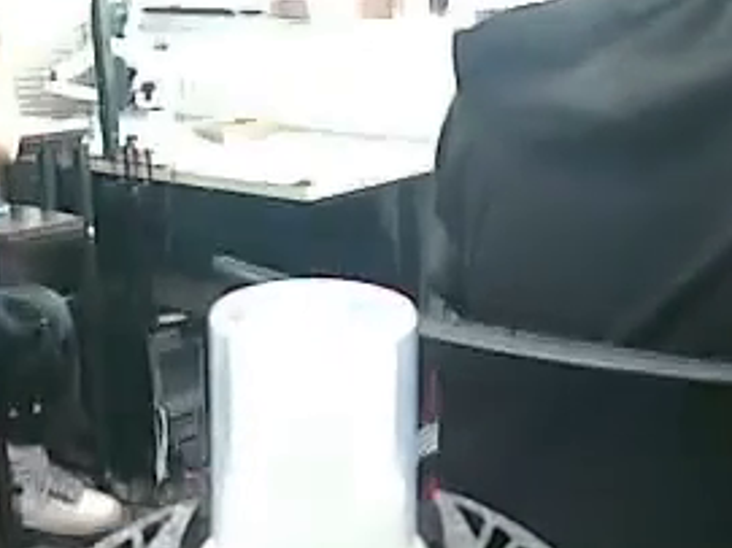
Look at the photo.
<question>the depth at the spot at (79, 168) in centimetres? Tell me briefly.</question>
<answer>The spot at (79, 168) sits about 243.7cm away.</answer>
<question>How far from the camera would you say the spot at (463, 379) is in centimetres? Tell me briefly.</question>
<answer>That's 74.6cm.</answer>
<question>For the spot at (347, 128) and the spot at (438, 365), which is farther from the camera? Tell me briefly.</question>
<answer>It's the spot at (347, 128).</answer>
<question>What's the depth of the spot at (401, 357) in this frame in centimetres? Tell me briefly.</question>
<answer>Depth: 11.9cm.</answer>
<question>How far does the spot at (622, 265) lie from the point of view of this shot in centimetres? Tell me briefly.</question>
<answer>85.2cm.</answer>
